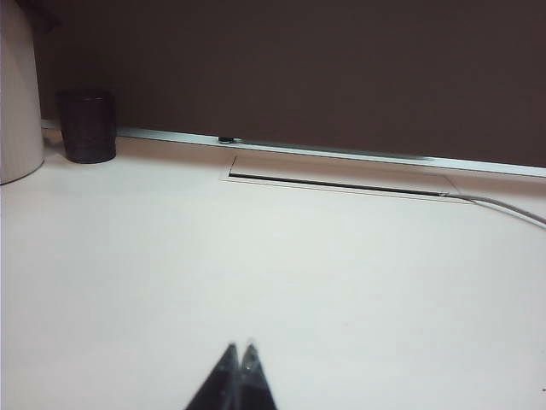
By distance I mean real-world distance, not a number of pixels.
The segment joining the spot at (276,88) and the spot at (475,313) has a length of 459 mm.
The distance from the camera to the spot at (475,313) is 373 mm.
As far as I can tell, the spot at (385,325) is 347 mm from the camera.
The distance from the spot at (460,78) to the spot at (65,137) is 630 mm.
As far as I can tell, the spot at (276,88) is 659 mm from the camera.
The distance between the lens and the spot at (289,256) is 429 mm.
